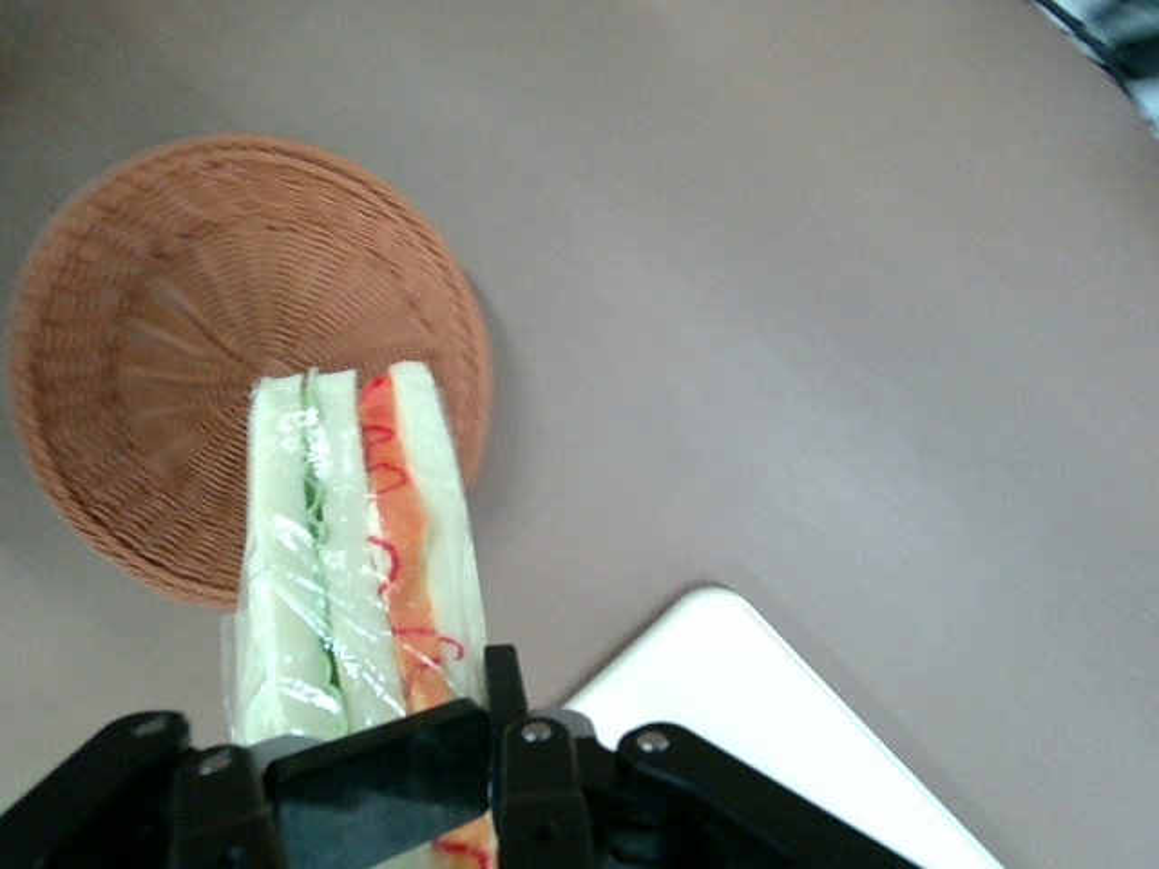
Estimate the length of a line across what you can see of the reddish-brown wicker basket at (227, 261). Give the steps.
Physical size ≈ 28.0 cm
Edges: (32, 461), (443, 243)
Size in the image = √((443 - 32)² + (461 - 243)²) = 465 px
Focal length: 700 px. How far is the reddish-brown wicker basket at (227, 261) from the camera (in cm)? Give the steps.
Distance from the camera = focal length × physical size / size in the image = 700 × 28.0 / 465 = 42.2 cm
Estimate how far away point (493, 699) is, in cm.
12.8
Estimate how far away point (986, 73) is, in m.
0.469
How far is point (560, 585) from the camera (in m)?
0.497
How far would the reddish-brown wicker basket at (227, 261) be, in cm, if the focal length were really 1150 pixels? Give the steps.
Distance from the camera = focal length × physical size / size in the image = 1150 × 28.0 / 465 = 69.2 cm
